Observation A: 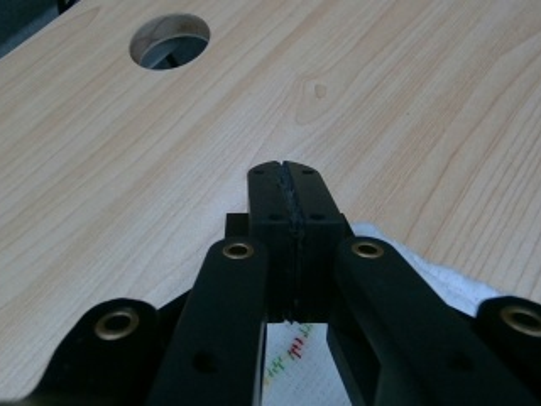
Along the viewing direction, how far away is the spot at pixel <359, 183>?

164 millimetres

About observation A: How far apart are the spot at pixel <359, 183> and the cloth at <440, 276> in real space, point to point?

50 millimetres

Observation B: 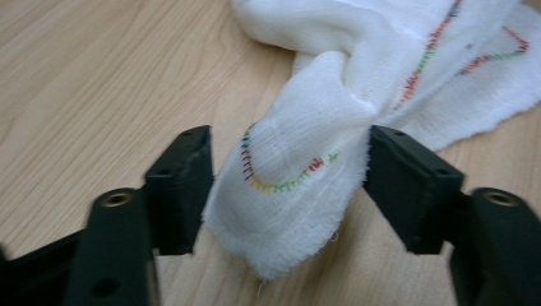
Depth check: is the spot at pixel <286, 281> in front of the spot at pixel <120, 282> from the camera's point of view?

no

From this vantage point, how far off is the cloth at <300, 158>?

100 millimetres

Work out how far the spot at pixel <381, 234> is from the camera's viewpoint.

113 millimetres

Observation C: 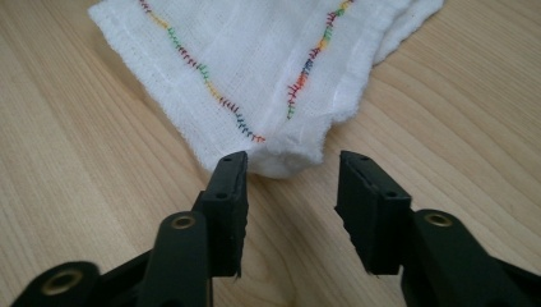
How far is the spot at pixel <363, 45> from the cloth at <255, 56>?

61 millimetres

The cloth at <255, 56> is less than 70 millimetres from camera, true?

no

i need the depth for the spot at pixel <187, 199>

123 millimetres

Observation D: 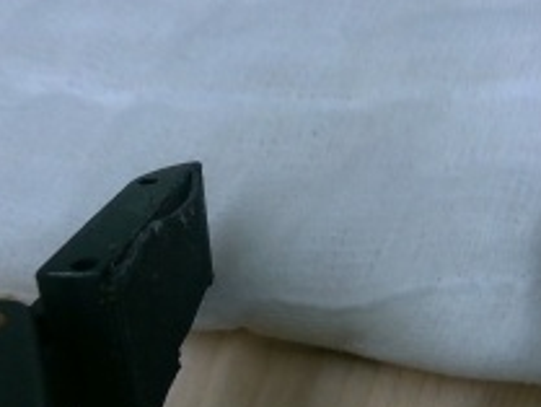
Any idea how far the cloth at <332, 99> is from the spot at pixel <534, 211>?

45 millimetres

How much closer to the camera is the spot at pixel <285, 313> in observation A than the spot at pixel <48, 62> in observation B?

78 millimetres

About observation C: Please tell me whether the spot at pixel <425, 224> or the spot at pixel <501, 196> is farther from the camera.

the spot at pixel <501, 196>

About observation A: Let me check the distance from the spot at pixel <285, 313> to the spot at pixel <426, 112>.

133 millimetres

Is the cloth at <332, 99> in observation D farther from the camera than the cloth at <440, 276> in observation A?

no

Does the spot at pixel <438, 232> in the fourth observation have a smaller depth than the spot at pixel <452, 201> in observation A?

yes

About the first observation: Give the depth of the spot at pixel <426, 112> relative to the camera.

179 millimetres

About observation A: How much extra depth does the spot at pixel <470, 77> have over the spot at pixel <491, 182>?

28 millimetres

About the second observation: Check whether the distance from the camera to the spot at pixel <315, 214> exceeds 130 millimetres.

no

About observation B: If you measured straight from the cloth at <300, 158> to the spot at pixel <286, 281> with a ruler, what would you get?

48 millimetres

